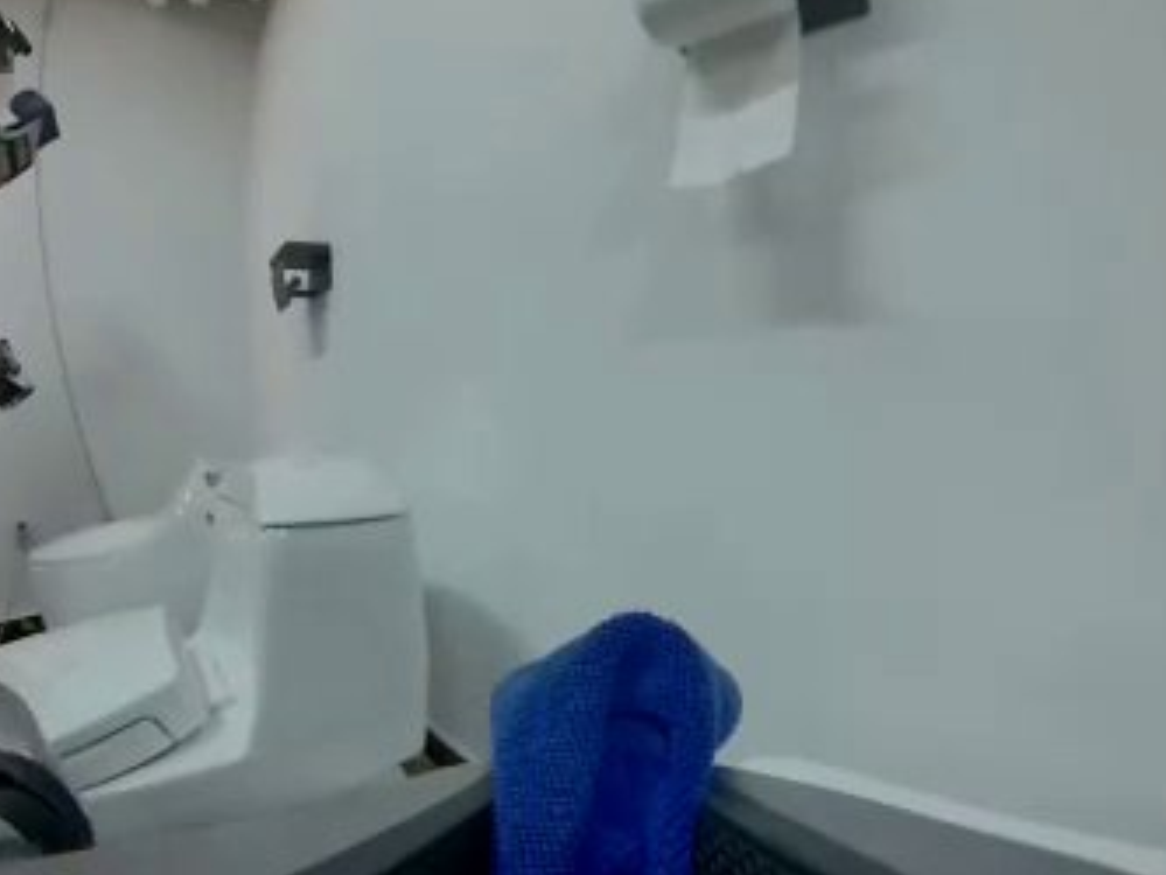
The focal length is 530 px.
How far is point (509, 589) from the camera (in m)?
0.731
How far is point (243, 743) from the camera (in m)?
0.452
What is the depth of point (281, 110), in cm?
134.1
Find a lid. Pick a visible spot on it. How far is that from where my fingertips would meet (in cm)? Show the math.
Where the fingertips would meet: pixel (571, 743), depth ≈ 10.7 cm
Lid: pixel (295, 488), depth ≈ 51.6 cm
Ahead = object depth − fingertip depth = 51.6 − 10.7 = 40.9 cm
Right of the fingertips ≈ -32.0 cm
Down from the fingertips ≈ -6.0 cm
Straight-line distance = √(ahead² + right² + down²) = √(40.9² + (-32.0)² + (-6.0)²) = 52.3 cm
